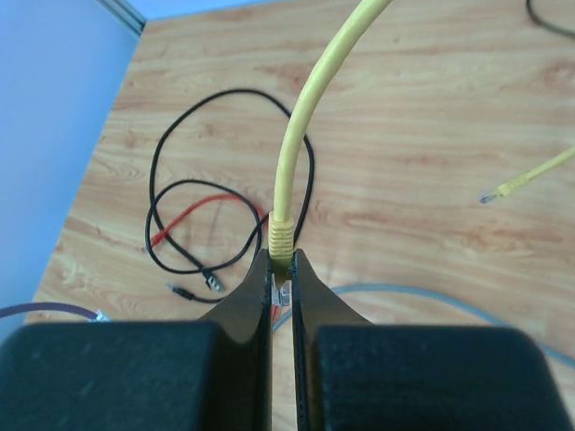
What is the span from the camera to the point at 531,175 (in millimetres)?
345

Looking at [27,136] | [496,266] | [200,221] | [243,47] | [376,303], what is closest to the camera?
[496,266]

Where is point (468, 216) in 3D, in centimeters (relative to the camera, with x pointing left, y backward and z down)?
(-18.3, -36.3, 0.1)

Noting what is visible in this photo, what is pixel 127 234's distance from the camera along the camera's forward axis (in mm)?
588

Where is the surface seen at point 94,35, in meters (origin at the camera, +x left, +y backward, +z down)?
(0.396, -0.727, -0.368)

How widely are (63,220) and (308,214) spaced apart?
55.9 cm

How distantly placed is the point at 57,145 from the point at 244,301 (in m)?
0.76

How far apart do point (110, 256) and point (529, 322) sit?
1.901ft

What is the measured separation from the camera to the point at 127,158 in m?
0.65

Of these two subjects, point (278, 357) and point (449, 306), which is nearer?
point (449, 306)

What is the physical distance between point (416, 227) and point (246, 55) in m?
0.40

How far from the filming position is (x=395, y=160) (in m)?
0.42

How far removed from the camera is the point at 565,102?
353 mm

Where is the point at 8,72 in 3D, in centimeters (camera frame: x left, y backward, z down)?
(48.4, -61.6, -24.9)

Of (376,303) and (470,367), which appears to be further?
(376,303)

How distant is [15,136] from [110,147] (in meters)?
0.16

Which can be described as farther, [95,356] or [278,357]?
[278,357]

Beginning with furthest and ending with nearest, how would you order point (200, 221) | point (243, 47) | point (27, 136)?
1. point (27, 136)
2. point (243, 47)
3. point (200, 221)

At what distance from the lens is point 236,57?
0.59 meters

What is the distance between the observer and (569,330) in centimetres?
30.1

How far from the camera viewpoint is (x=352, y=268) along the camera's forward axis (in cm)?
40.3

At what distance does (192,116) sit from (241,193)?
190 millimetres

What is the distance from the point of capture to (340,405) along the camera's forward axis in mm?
32
